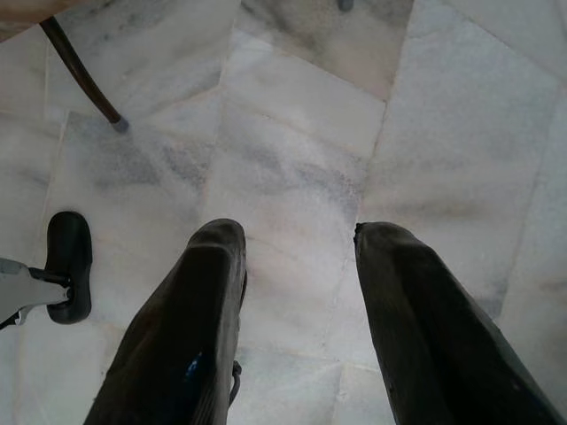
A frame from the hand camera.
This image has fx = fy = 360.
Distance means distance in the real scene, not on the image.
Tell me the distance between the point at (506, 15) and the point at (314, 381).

76.9 cm

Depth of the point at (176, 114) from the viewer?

63.6 cm

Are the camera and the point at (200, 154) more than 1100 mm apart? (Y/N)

N

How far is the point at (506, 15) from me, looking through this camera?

67.4 cm

